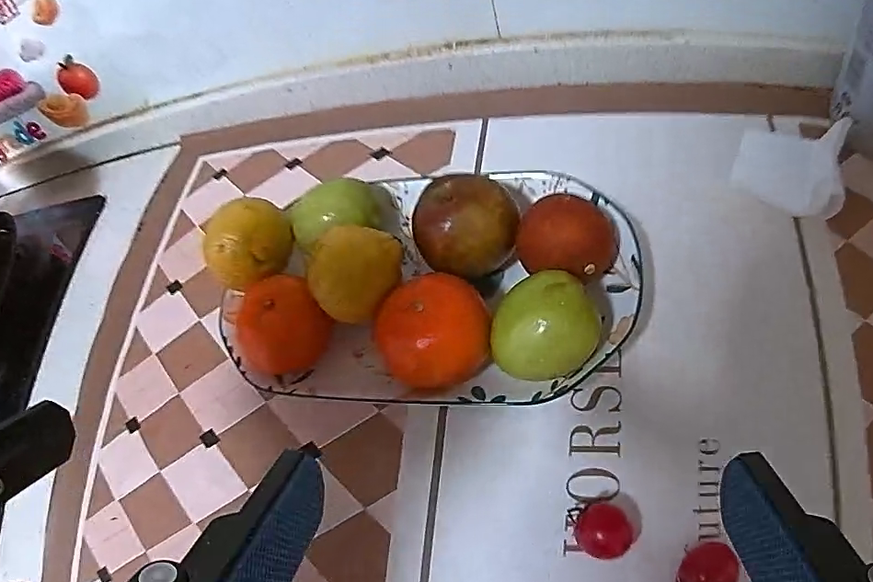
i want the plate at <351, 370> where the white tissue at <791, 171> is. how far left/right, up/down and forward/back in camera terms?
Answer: Right 29.2cm, then up 13.3cm, then forward 1.8cm
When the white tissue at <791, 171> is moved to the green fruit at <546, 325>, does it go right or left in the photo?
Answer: Left
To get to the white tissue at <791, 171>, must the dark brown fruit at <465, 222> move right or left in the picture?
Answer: Right
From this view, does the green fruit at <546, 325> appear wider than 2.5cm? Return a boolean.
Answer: True
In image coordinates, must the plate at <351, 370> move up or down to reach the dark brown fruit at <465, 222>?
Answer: Up
